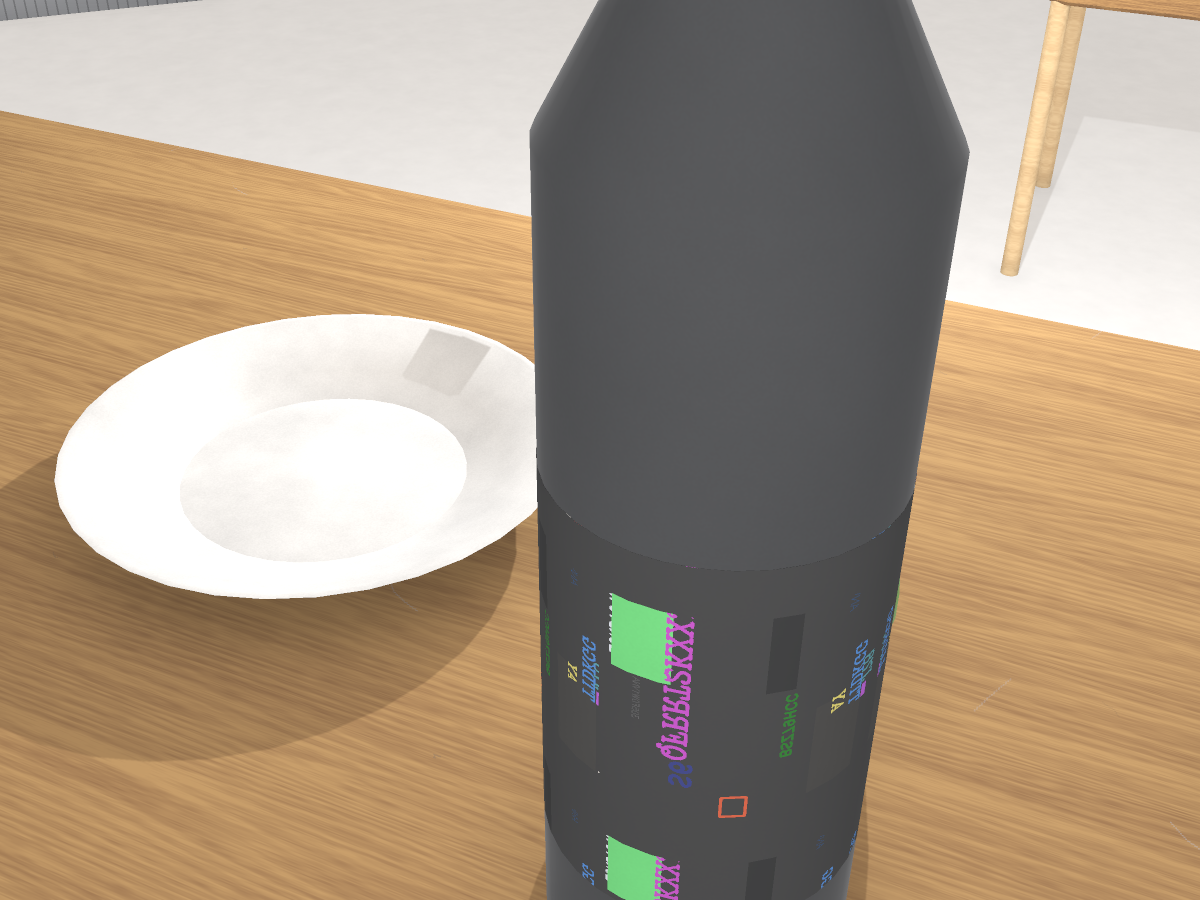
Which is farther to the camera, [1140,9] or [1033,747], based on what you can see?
[1140,9]

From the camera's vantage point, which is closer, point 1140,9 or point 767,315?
point 767,315

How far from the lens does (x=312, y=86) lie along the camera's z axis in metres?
2.914

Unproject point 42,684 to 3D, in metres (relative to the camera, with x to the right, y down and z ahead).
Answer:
(-0.192, 0.081, 0.478)

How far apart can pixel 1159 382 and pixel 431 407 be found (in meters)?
0.339

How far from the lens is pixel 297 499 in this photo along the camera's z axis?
22.10 inches

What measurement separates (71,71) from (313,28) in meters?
0.561

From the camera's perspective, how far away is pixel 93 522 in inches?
20.48

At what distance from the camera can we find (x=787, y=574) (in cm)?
28.9

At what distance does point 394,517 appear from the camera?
0.552 meters

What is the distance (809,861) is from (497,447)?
275mm

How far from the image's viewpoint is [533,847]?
0.421 meters

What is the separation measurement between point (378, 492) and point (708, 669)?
288mm

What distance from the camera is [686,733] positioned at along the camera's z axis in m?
0.314

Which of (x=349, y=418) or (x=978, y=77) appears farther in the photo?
(x=978, y=77)

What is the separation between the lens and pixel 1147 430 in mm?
616

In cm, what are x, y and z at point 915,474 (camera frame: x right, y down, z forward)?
(7.0, 0.5, 30.6)
